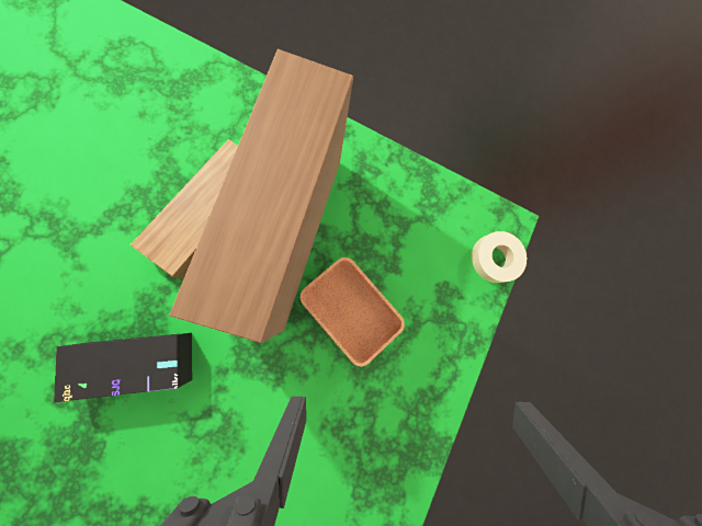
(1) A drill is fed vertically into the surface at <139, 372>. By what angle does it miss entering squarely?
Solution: 0°
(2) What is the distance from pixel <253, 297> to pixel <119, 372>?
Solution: 21.5 centimetres
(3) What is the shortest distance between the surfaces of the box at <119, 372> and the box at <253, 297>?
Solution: 5.0 centimetres
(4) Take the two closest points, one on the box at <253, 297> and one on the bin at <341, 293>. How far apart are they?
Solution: 0.8 centimetres
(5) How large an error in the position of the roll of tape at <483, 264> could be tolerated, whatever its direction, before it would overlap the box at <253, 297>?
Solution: 21.7 centimetres
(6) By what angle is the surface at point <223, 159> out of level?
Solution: 0°
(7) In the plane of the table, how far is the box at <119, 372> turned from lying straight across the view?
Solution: 5°
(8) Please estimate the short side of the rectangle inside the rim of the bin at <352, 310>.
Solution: 7.4 centimetres
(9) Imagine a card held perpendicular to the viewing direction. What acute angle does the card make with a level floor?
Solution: 11°
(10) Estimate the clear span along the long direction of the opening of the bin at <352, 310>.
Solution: 11.0 centimetres
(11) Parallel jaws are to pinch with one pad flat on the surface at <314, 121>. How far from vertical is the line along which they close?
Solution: 0°
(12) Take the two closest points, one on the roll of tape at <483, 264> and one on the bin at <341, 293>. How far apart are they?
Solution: 13.4 centimetres
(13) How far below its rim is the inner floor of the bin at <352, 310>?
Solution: 3.0 centimetres
